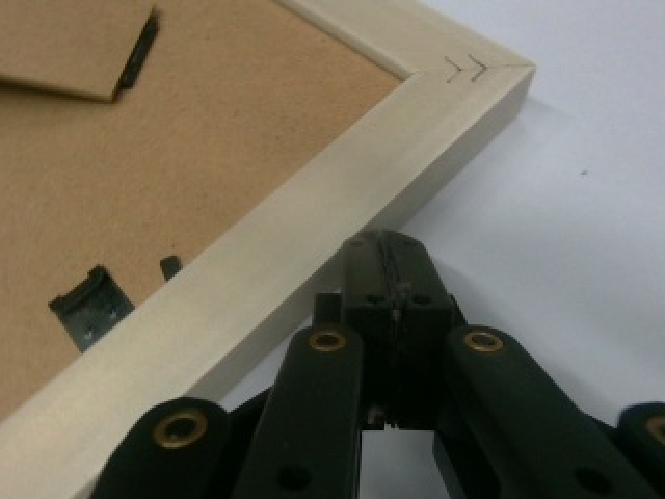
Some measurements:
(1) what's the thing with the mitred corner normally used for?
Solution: holding and displaying a picture
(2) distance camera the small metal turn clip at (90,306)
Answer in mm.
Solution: 112 millimetres
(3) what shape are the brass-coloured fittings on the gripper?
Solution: round rings
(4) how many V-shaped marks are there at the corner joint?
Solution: two
